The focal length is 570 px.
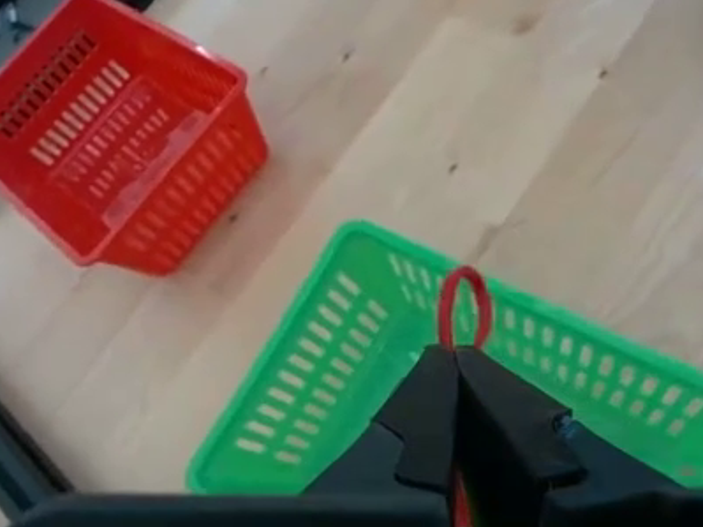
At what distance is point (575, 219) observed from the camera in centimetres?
24.4

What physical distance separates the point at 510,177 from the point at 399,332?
3.50 inches

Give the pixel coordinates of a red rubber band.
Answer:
[460,309]

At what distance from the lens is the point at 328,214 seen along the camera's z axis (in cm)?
28.8

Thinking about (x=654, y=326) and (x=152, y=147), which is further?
(x=152, y=147)

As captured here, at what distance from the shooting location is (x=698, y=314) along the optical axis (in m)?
0.212

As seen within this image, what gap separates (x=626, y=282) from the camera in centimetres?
22.6

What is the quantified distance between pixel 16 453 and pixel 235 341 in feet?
0.380

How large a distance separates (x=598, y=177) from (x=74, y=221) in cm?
26.4

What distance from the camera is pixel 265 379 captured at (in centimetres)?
20.5

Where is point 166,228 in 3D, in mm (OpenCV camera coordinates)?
(-88, -17, 282)

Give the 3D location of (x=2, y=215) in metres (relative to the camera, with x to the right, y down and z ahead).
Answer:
(-0.216, -0.029, 0.370)

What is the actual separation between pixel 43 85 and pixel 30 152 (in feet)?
0.130

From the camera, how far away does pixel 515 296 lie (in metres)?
0.185

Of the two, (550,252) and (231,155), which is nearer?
(550,252)

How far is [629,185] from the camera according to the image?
241mm

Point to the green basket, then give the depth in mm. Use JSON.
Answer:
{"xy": [356, 351], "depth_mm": 243}

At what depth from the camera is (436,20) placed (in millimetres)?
314

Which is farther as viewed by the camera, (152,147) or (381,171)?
(152,147)
